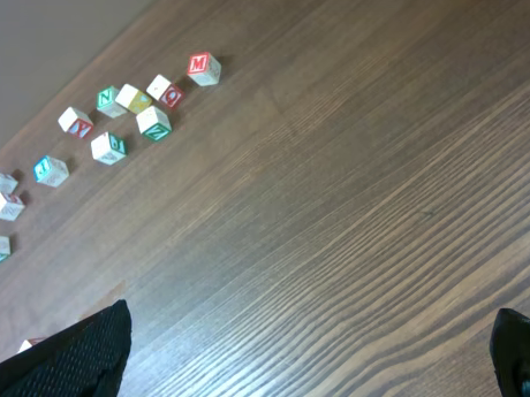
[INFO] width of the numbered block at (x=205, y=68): 4 centimeters
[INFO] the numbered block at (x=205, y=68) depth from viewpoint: 48 centimeters
